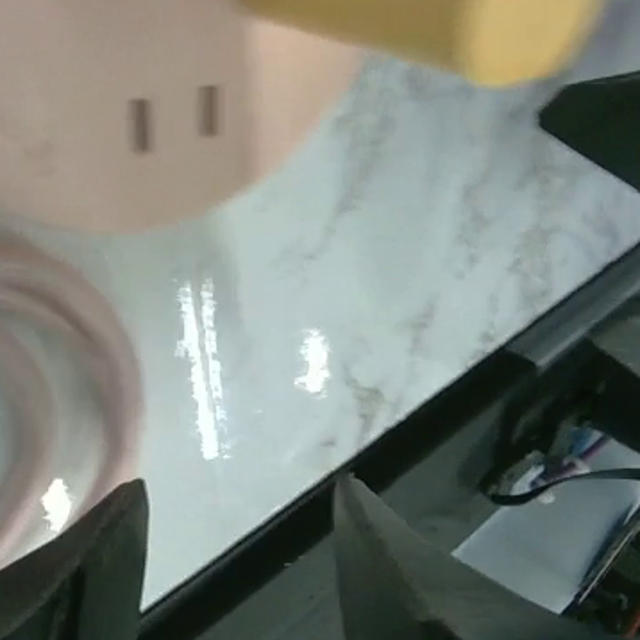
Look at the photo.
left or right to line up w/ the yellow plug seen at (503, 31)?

Right.

